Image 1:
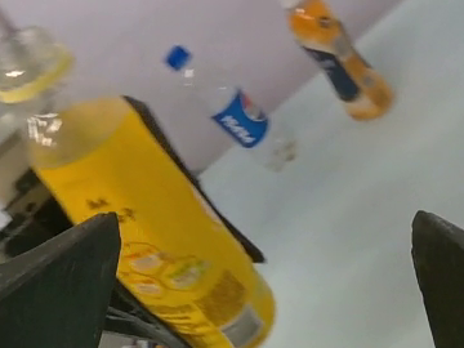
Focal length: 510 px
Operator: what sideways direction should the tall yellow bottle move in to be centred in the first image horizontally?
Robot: right
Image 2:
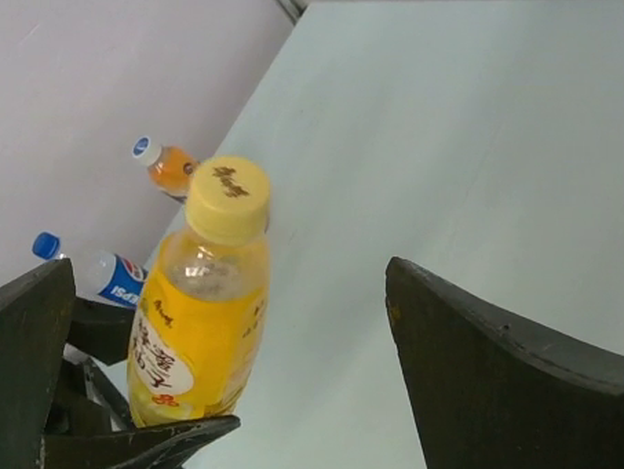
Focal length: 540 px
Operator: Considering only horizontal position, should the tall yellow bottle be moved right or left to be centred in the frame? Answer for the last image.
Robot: right
